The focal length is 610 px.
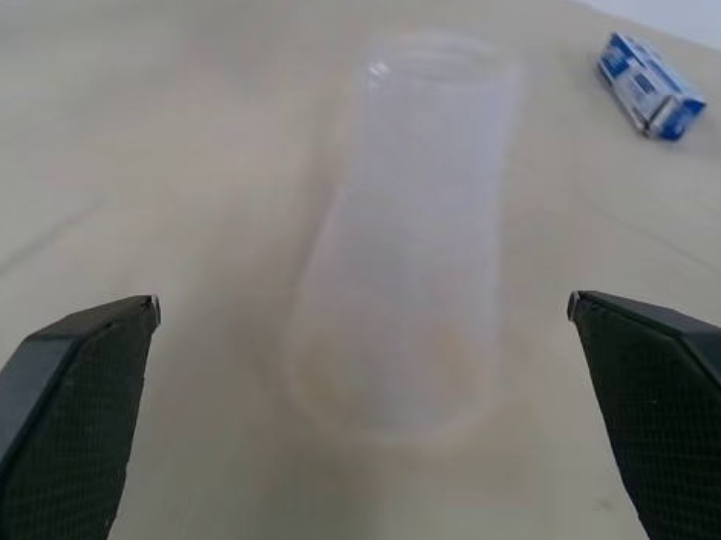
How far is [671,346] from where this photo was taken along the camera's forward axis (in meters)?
0.076

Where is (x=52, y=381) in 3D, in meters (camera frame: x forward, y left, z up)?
(0.066, 0.034, -0.012)

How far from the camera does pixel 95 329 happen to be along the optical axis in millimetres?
78

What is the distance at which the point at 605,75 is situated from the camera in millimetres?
565

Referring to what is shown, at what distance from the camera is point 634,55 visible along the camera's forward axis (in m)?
0.538

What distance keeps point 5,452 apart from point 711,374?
76mm

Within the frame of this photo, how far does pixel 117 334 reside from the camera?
0.274 ft

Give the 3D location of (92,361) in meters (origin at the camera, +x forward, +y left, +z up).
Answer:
(0.074, 0.034, -0.012)

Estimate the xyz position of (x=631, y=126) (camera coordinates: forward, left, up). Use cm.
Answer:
(50.1, -22.2, 11.8)

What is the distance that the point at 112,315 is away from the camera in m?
0.086

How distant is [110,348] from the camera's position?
80 millimetres

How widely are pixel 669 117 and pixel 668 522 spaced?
47.3 centimetres

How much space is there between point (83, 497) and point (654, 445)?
2.79 inches

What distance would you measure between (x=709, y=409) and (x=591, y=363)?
3.1 cm

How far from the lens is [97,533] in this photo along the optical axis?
0.073 metres

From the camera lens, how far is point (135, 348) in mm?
91
